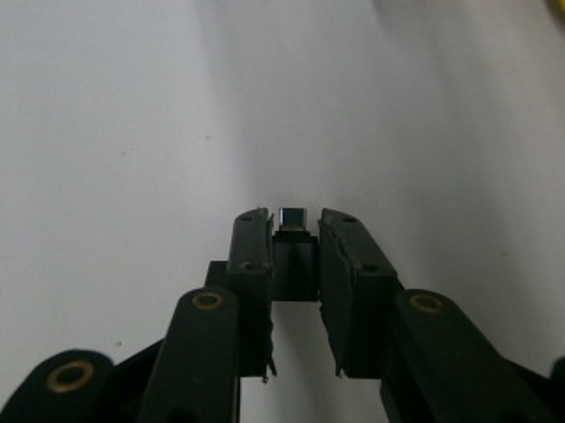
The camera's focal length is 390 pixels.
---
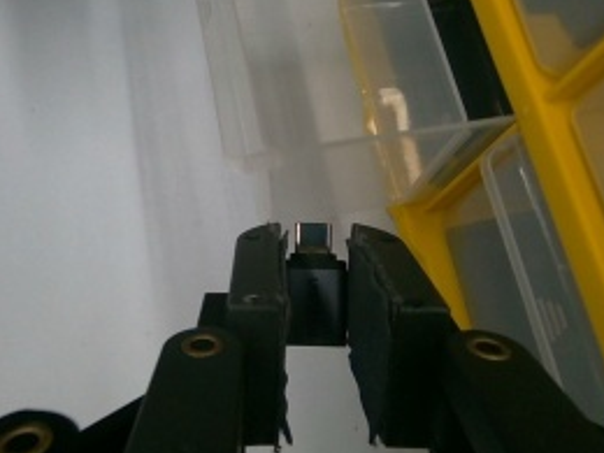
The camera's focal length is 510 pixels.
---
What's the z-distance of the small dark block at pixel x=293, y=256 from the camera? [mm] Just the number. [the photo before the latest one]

91

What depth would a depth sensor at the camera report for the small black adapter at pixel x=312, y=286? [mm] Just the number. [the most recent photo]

89

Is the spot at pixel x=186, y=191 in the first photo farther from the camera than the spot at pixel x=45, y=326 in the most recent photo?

no

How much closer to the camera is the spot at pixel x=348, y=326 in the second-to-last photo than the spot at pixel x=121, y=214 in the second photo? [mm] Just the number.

173

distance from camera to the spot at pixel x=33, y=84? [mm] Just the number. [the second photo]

260

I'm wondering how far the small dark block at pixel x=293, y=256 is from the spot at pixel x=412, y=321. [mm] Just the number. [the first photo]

33

